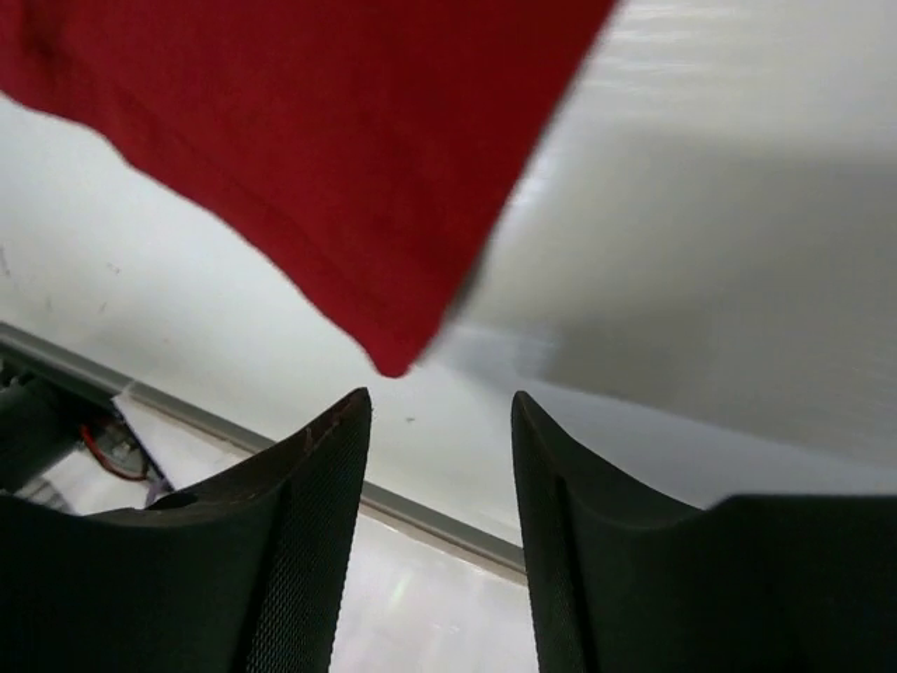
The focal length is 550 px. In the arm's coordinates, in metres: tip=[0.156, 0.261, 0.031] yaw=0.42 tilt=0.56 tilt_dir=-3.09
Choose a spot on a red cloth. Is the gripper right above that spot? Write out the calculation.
Red cloth: at (359, 133)
Where the gripper would land: (478, 357)
Error right in the image ≈ -0.033 m
Error up in the image ≈ 0.062 m
Image right, in the arm's axes = (cos(yaw), sin(yaw)) = (cos(0.42), sin(0.42)) = (0.913, 0.408)
Image up, in the arm's axes = (-sin(yaw), cos(yaw)) = (-0.408, 0.913)
Move = error right × image right + error up × image up = -0.033 × (0.913, 0.408) + 0.062 × (-0.408, 0.913) = (-0.055, 0.043) m
Goal = tip + move = (0.156, 0.261) + (-0.055, 0.043) = (0.101, 0.304) m
Length of the move = √((-0.055)² + 0.043²) = 0.070 m
Lined up (within 0.02 m)? 0.070 ≥ 0.02, so no
